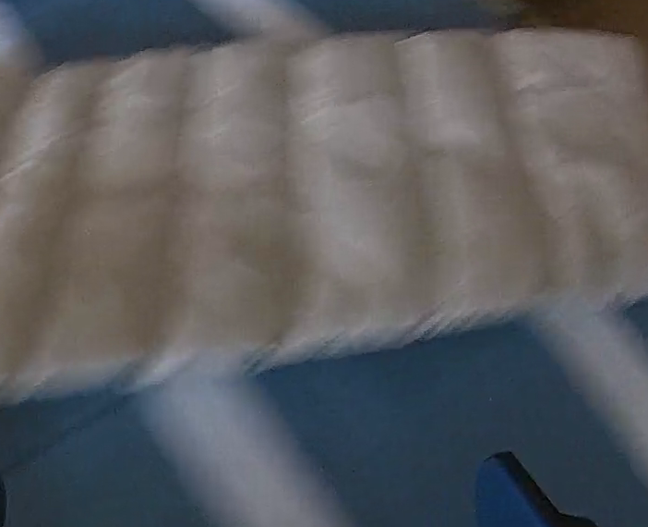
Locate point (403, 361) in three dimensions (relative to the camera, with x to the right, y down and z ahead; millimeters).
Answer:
(29, 34, 198)

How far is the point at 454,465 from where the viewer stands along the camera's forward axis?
0.605 feet

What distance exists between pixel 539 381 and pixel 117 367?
15.0cm

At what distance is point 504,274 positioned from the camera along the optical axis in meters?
0.196

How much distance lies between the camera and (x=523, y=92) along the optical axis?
9.31 inches

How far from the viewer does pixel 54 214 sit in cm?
20.4

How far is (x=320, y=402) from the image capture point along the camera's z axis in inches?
7.60

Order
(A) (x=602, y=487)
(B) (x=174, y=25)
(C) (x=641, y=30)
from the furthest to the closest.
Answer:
(C) (x=641, y=30)
(B) (x=174, y=25)
(A) (x=602, y=487)

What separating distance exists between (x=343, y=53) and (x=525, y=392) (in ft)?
0.526

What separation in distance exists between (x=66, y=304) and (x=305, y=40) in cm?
17.7

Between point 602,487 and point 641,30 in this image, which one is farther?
point 641,30

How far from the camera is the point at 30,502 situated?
0.575 feet

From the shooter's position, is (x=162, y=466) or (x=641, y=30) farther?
(x=641, y=30)

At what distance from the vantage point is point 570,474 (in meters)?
0.181

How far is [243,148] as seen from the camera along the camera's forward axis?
0.220 metres

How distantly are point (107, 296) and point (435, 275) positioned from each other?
4.51 inches

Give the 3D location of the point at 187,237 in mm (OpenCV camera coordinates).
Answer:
(-49, -10, 201)

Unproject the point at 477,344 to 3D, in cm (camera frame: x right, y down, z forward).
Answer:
(5.7, 2.8, 20.1)

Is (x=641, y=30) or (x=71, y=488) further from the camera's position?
(x=641, y=30)

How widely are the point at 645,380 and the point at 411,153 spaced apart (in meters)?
0.129

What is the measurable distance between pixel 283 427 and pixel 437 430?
0.054 m

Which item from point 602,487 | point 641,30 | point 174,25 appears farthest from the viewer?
point 641,30

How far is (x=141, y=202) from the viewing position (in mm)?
208
